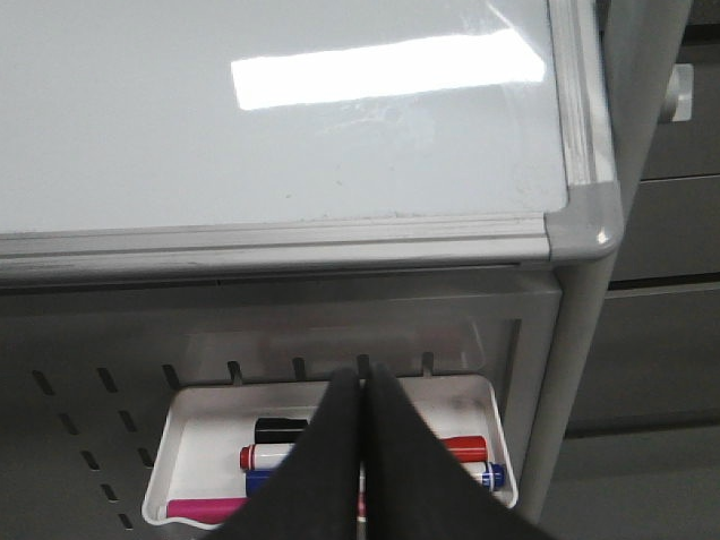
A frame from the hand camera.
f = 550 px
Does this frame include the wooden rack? Nope
